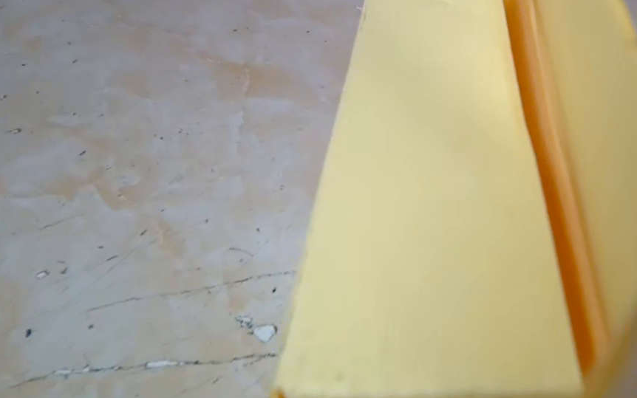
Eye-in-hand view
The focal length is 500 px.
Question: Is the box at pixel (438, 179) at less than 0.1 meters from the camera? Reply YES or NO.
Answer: YES

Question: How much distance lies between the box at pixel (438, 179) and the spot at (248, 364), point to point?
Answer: 0.120 meters

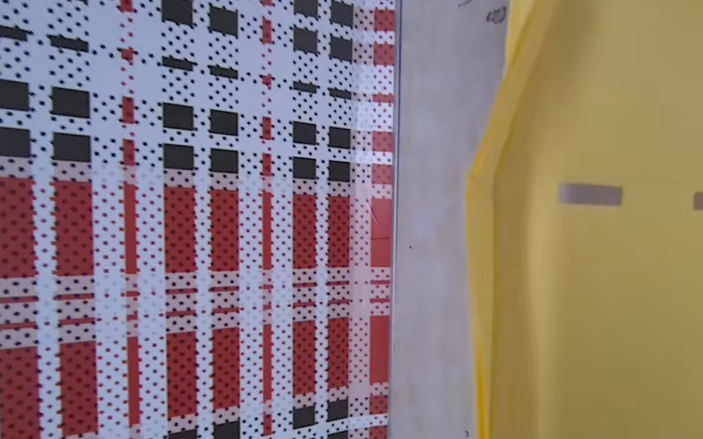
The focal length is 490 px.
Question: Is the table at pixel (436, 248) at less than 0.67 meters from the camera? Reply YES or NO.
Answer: YES

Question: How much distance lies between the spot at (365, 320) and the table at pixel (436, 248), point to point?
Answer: 0.169 meters

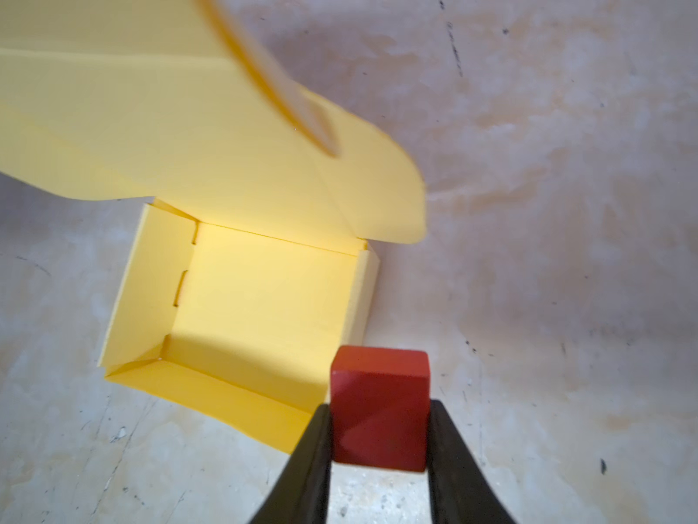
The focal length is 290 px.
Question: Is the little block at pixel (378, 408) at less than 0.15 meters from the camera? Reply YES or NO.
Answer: YES

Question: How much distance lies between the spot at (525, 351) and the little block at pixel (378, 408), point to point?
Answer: 0.125 meters

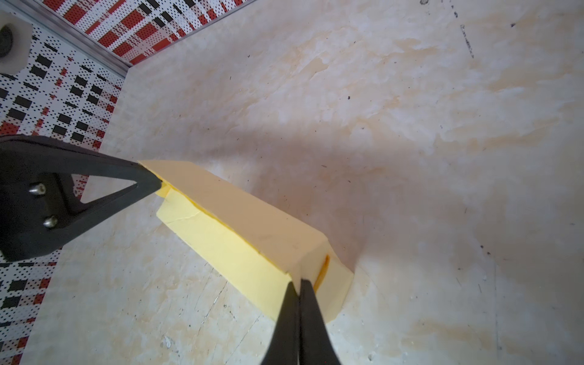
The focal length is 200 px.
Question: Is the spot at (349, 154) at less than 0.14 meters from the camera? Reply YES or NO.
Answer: NO

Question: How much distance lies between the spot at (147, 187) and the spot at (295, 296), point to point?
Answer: 0.149 meters

